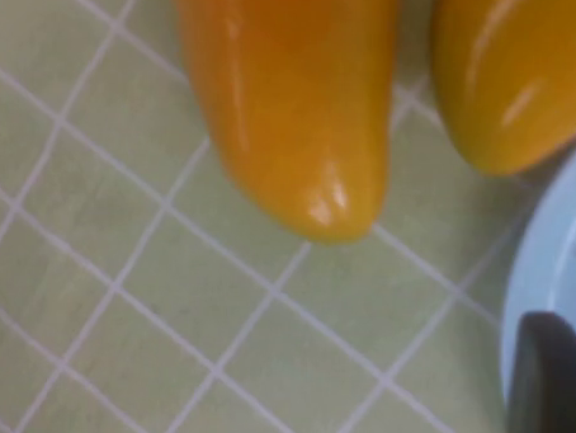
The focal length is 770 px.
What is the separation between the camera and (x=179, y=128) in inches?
10.61

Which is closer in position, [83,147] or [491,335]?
[491,335]

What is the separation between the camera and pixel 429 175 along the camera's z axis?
24.3 cm

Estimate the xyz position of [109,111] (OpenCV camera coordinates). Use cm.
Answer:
(-6.3, -3.7, 27.8)

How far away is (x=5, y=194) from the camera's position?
29.5 centimetres

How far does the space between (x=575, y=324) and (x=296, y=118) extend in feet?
0.336

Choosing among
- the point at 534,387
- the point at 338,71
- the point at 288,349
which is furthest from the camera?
the point at 288,349

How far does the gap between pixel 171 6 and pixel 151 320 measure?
0.110 m

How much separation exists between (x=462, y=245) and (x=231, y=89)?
0.087 meters

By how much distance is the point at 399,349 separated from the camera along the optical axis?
0.833 feet

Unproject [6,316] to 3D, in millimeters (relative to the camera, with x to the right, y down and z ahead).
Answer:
(-107, 38, 301)

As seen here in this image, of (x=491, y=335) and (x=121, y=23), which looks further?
(x=121, y=23)

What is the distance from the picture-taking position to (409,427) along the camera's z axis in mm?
256

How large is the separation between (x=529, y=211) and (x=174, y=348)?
134 millimetres

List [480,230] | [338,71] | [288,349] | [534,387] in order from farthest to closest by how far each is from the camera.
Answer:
1. [288,349]
2. [480,230]
3. [338,71]
4. [534,387]

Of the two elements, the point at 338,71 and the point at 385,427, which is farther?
the point at 385,427

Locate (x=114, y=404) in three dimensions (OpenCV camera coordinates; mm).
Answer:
(-65, 70, 292)

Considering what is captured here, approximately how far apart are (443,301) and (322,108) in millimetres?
78

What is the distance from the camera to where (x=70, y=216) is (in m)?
0.288

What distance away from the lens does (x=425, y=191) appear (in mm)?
244

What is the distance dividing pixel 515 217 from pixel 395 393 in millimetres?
72

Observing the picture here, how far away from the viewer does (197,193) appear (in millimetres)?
270

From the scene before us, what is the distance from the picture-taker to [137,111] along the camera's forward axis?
27.4cm
